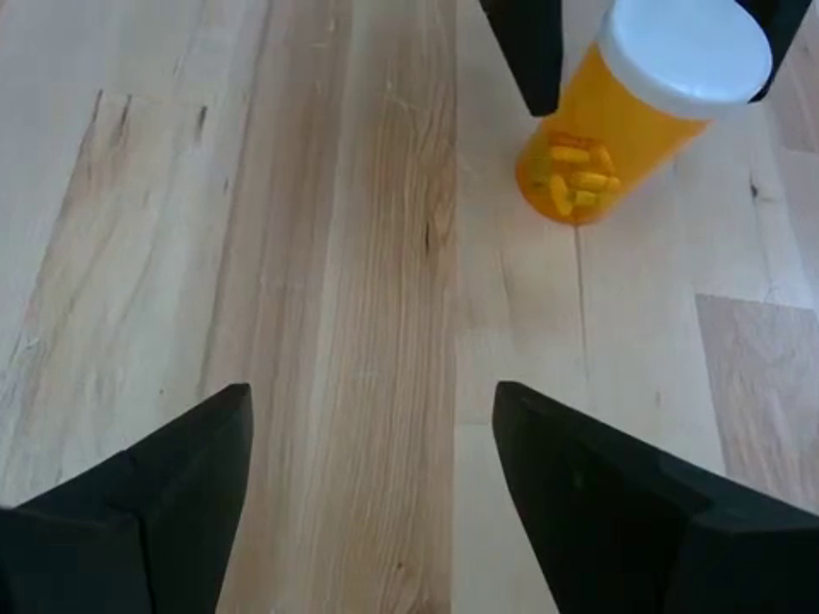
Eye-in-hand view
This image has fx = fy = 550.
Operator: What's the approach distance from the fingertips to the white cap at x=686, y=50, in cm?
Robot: Approximately 5.9 cm.
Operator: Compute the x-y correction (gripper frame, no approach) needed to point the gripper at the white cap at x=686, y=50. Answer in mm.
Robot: Right by 82 mm / up by 71 mm.
